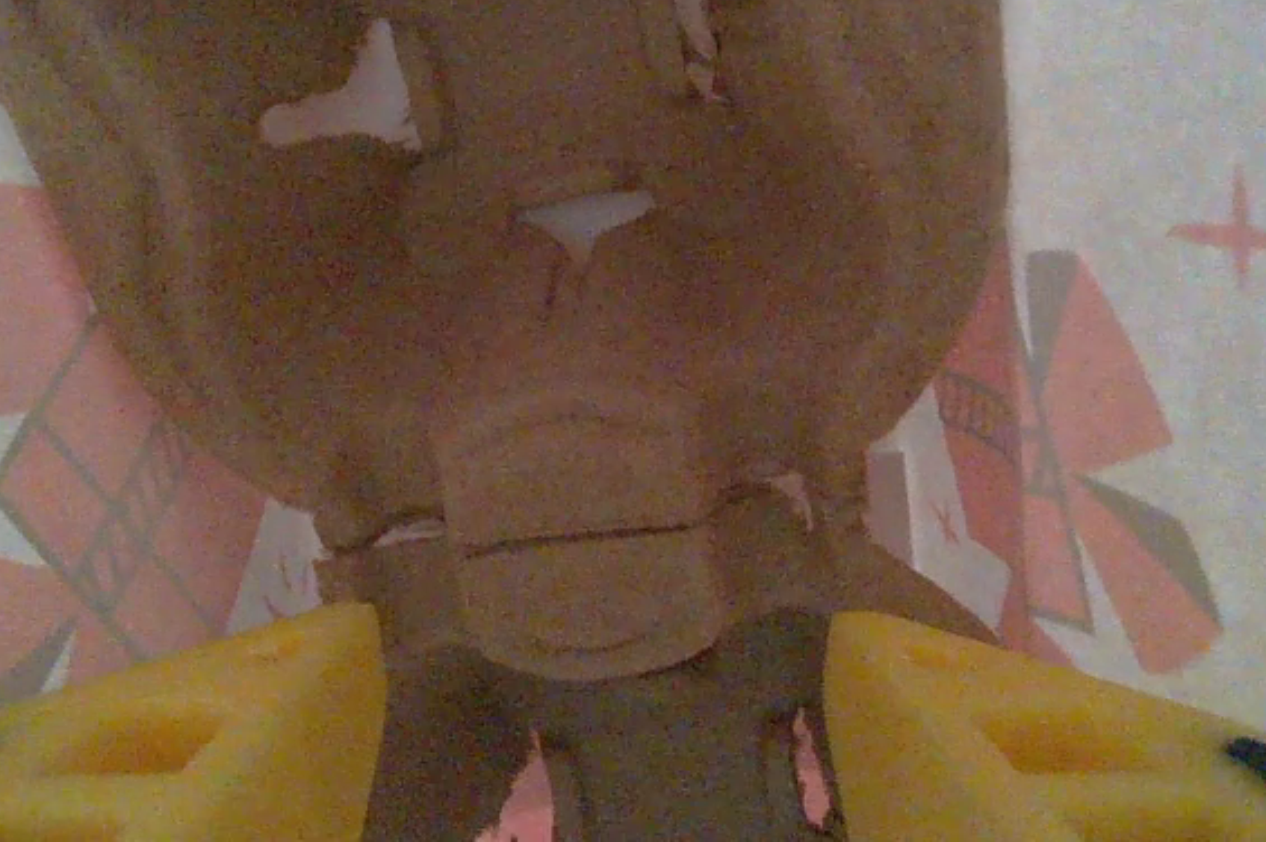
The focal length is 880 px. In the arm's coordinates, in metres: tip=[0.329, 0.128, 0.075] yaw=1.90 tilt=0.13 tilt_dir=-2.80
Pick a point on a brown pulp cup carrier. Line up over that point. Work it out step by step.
Brown pulp cup carrier: at (534, 148)
Where the gripper would land: (605, 632)
Error right in the picture ~ -0.010 m
Error up in the picture ~ 0.048 m
Picture right, in the arm's axes = (cos(yaw), sin(yaw)) = (cos(1.90), sin(1.90)) = (-0.323, 0.946)
Picture up, in the arm's axes = (-sin(yaw), cos(yaw)) = (-0.946, -0.323)
Move = error right * picture right + error up * picture up = -0.010 * (-0.323, 0.946) + 0.048 * (-0.946, -0.323) = (-0.042, -0.025) m
Target = tip + move = (0.329, 0.128) + (-0.042, -0.025) = (0.287, 0.103) m
Distance to move = sqrt((-0.042)**2 + (-0.025)**2) = 0.049 m
Lined up to begin with (within 0.02 m)? 0.049 >= 0.02, so no
